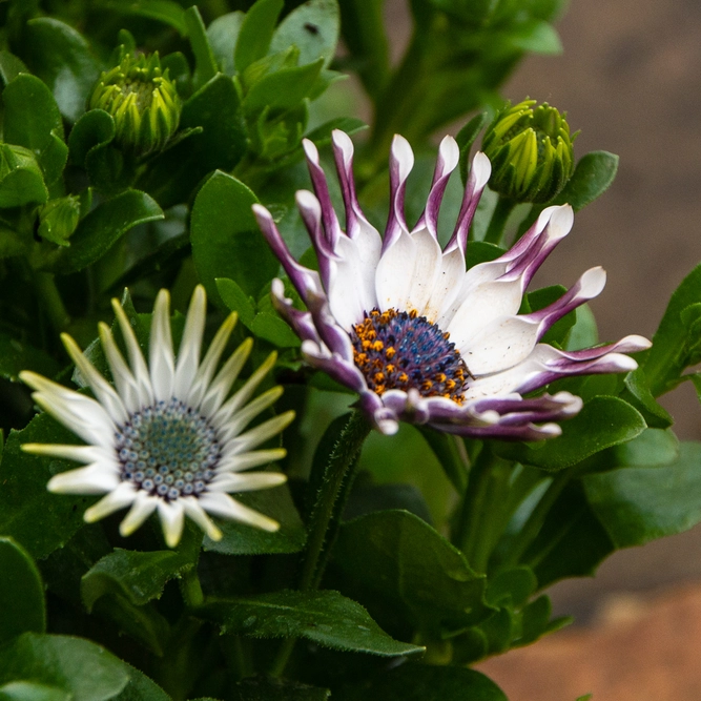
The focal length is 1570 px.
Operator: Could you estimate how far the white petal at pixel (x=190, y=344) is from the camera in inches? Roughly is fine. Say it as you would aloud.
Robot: seven inches
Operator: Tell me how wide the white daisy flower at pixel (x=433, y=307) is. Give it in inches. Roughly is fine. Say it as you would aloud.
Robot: two inches
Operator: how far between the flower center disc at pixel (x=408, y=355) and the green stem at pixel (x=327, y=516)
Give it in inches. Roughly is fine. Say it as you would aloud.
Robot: one inch
